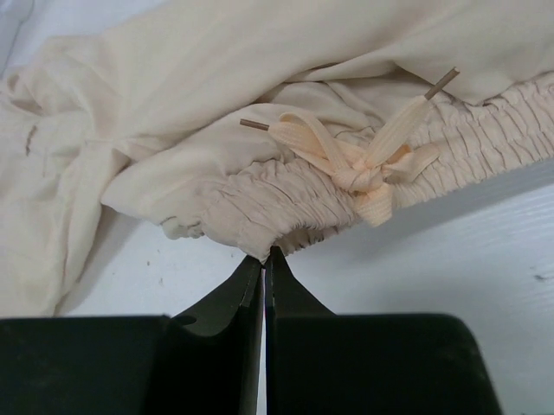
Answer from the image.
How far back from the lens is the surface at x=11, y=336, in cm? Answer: 3.3 centimeters.
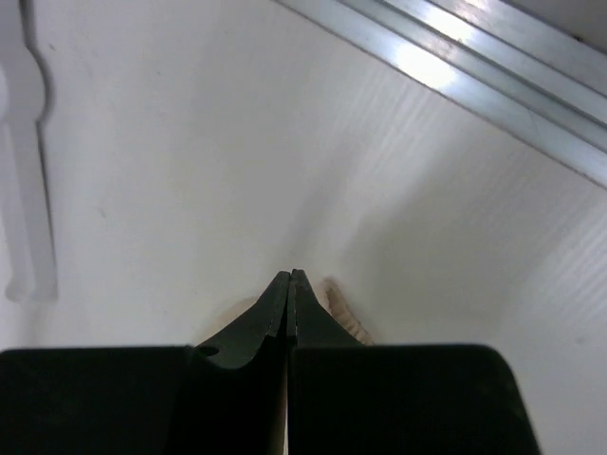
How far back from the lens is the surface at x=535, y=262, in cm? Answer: 18.7 centimeters.
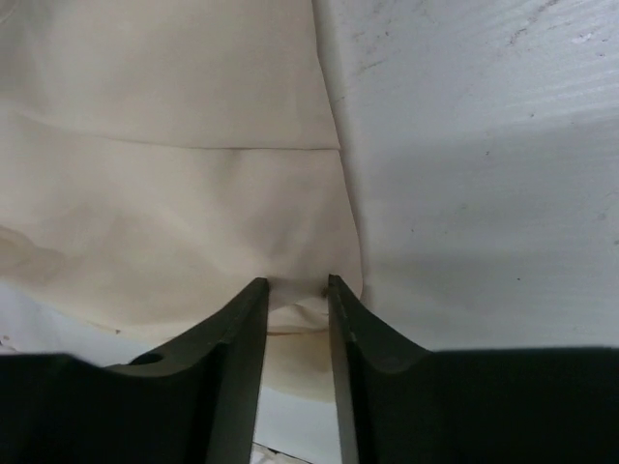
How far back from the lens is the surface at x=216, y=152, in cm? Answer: 17.8 centimeters.
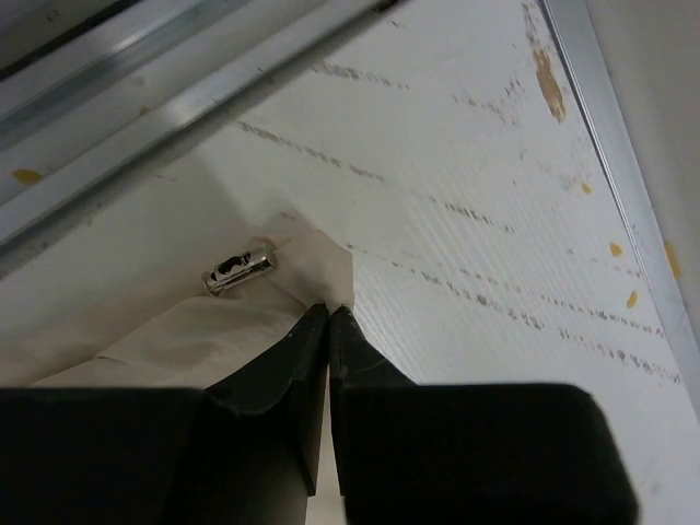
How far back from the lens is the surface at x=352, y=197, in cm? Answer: 16.1 centimeters.
